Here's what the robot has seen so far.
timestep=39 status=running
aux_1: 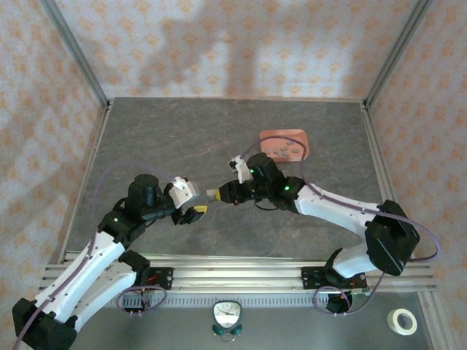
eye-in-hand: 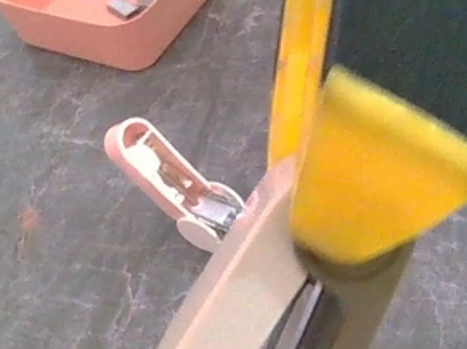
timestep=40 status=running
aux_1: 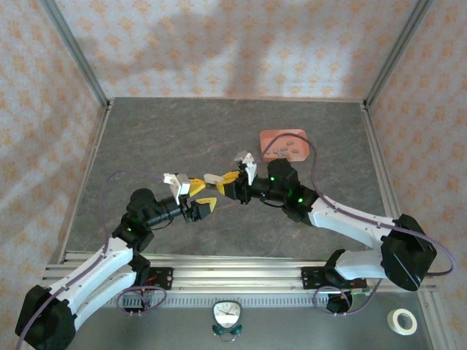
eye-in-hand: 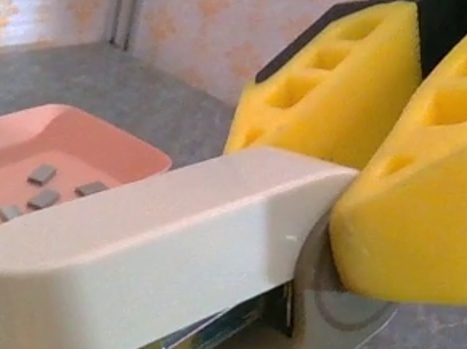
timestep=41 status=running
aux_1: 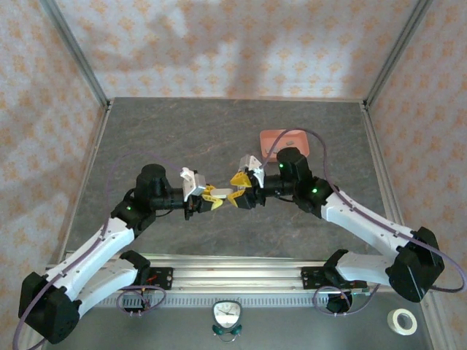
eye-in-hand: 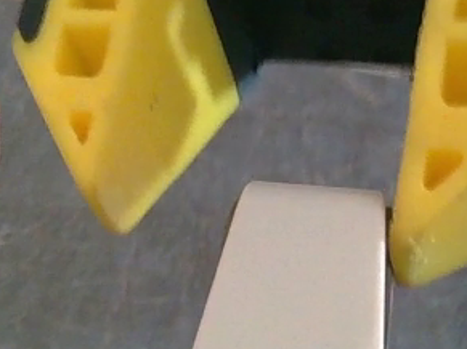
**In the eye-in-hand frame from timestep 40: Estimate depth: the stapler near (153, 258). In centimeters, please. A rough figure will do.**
8 cm

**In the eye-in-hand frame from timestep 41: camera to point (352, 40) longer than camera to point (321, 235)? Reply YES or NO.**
YES

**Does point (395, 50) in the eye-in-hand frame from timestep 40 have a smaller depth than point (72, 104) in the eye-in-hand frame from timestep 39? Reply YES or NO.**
YES

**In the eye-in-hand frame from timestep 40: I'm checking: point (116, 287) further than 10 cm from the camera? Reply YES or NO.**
NO

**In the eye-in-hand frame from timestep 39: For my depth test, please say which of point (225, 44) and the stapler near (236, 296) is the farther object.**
Point (225, 44)

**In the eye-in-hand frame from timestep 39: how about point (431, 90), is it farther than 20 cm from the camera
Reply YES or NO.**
NO

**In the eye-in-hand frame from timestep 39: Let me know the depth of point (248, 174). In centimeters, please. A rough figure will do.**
36 cm

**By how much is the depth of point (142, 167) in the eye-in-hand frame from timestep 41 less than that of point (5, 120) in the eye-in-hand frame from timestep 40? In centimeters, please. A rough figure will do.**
40 cm

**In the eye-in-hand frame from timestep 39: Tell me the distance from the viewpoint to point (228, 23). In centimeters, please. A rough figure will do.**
45 cm

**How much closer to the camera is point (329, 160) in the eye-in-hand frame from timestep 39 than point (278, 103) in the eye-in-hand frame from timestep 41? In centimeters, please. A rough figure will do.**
50 cm

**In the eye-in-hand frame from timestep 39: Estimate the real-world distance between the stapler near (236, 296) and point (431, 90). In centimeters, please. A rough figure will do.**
6 cm

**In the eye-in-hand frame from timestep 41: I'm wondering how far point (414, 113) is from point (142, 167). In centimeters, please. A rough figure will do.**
5 cm

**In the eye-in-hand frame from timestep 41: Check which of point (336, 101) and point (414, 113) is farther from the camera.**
Point (336, 101)

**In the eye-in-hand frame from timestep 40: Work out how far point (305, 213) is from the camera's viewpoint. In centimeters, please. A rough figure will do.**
9 cm

